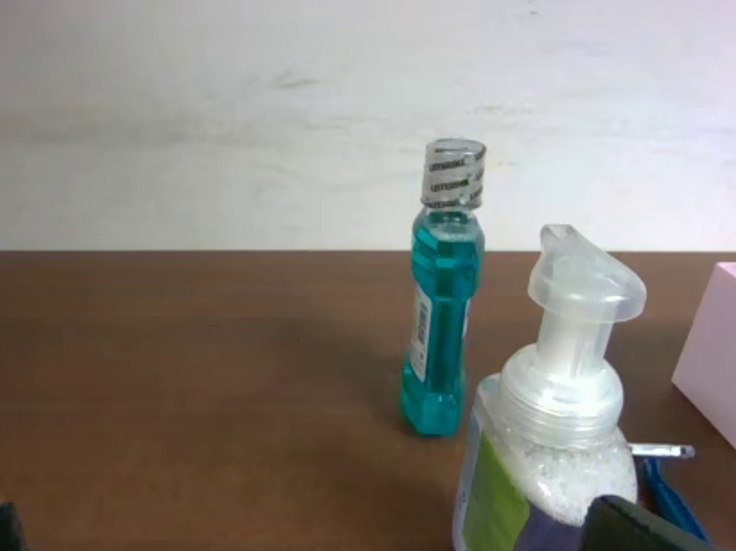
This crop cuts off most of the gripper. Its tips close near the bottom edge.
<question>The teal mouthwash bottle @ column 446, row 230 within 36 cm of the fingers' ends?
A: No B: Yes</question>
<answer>B: Yes</answer>
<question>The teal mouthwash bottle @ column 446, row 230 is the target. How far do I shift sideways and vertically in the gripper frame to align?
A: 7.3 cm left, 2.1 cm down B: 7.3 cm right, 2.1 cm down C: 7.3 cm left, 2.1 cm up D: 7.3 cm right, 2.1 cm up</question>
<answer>B: 7.3 cm right, 2.1 cm down</answer>
